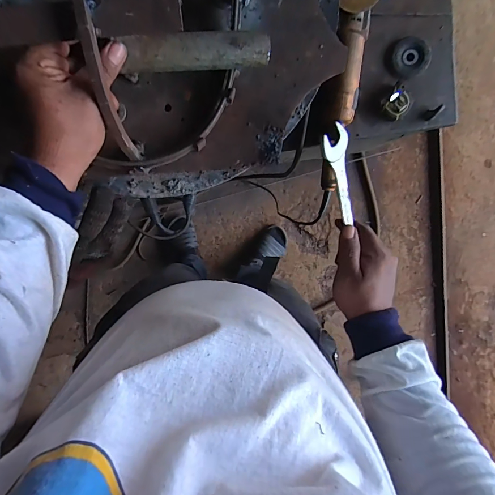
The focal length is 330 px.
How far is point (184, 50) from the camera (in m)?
0.305
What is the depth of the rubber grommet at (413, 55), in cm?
66.7
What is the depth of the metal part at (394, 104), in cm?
66.1
